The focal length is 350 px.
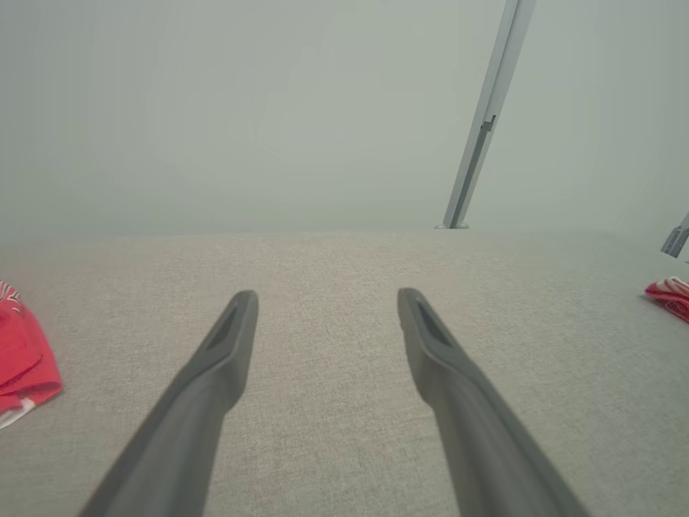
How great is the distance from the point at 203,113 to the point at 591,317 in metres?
0.597

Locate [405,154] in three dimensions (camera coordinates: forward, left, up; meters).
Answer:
(0.754, -0.128, 0.221)

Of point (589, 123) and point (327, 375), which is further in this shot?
point (589, 123)

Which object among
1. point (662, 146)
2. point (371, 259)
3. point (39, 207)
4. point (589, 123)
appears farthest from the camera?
point (662, 146)

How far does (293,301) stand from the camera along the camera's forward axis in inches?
11.90

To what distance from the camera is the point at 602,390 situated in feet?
0.871

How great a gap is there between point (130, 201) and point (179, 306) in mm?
415

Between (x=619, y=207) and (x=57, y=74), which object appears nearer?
(x=57, y=74)

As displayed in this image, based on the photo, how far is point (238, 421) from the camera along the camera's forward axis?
7.95 inches

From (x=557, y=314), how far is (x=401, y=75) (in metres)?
0.520

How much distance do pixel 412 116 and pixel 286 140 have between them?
265mm

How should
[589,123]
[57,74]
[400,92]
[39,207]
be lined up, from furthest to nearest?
[589,123]
[400,92]
[39,207]
[57,74]

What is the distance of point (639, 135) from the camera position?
36.99 inches

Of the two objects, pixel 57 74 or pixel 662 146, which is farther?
pixel 662 146

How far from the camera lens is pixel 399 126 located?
71.5cm

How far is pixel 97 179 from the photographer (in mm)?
556

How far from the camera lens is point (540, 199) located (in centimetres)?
94.0

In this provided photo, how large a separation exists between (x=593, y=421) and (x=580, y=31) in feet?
2.778

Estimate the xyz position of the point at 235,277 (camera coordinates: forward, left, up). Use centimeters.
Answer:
(32.7, 10.1, -1.8)

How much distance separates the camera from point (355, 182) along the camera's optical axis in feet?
2.433

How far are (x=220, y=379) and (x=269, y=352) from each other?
17.8 cm

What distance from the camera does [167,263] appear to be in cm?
33.9

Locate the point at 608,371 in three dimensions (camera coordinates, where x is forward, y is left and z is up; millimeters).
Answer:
(284, -208, -89)
